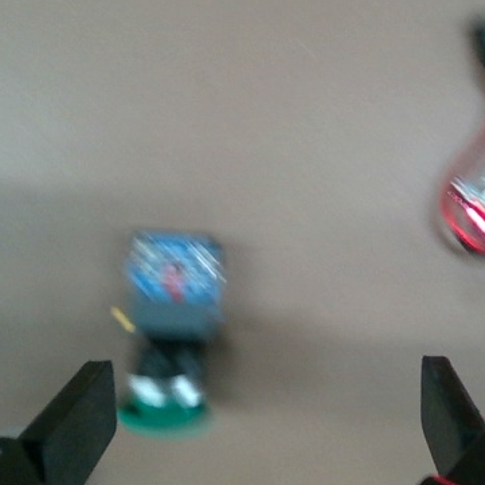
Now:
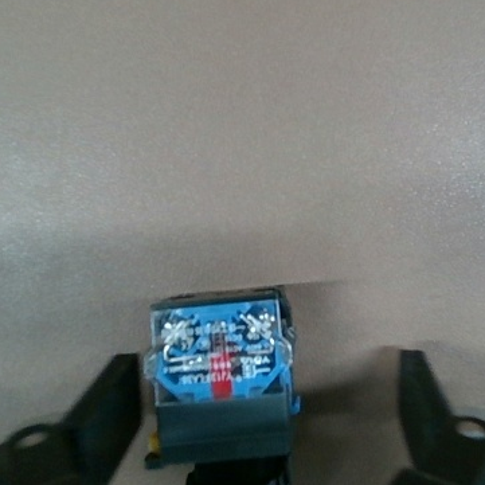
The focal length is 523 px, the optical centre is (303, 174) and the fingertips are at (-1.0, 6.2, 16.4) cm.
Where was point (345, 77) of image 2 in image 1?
[283, 108]
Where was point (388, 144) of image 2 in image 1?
[303, 157]
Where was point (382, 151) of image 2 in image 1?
[298, 161]
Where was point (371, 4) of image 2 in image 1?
[309, 63]
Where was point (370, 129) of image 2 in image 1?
[293, 145]
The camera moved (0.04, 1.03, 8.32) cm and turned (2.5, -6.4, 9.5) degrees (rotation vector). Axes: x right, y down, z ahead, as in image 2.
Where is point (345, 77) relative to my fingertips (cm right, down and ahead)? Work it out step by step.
In image 1: (283, 108)
Lens distortion: small
With the camera's turn undone = (283, 108) rotated by (-2.5, 6.4, -9.5) degrees = (332, 130)
Shift in y = 130 - 77 = 53 px
Pixels from centre = 130 - 174 = -44 px
Depth = (focal length * move down - pixels from centre * move ahead) / shift = (523 * 1.03 - (-44) * 8.32) / 53 = (538.69 - (-366.08)) / 53 = 904.77 / 53 = 17.1 cm
Right of the camera = (x - centre x) * depth / focal length = (345 - 303) * 17.1 / 523 = 1.4 cm
Down from the camera = (y - centre y) * depth / focal length = (77 - 174) * 17.1 / 523 = -3.2 cm
Offset = (right, down, depth) - fingertips = (1.4, -3.2, 17.1) - (-1.0, 6.2, 16.4) = (2.4, -9.4, 0.7) cm
Would closing now pinch that exact spot? no
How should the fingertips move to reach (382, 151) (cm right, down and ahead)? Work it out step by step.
In image 1: (298, 161)
Lens distortion: small
With the camera's turn undone = (298, 161) rotated by (-2.5, 6.4, -9.5) degrees = (356, 180)
Shift in y = 180 - 151 = 29 px
Pixels from centre = 180 - 174 = 6 px
Depth = (focal length * move down - pixels from centre * move ahead) / shift = (523 * 1.03 - 6 * 8.32) / 29 = (538.69 - 49.92) / 29 = 488.77 / 29 = 16.9 cm
Right of the camera = (x - centre x) * depth / focal length = (382 - 303) * 16.9 / 523 = 2.6 cm
Down from the camera = (y - centre y) * depth / focal length = (151 - 174) * 16.9 / 523 = -0.7 cm
Offset = (right, down, depth) - fingertips = (2.6, -0.7, 16.9) - (-1.0, 6.2, 16.4) = (3.6, -6.9, 0.5) cm
Would closing now pinch that exact spot? no
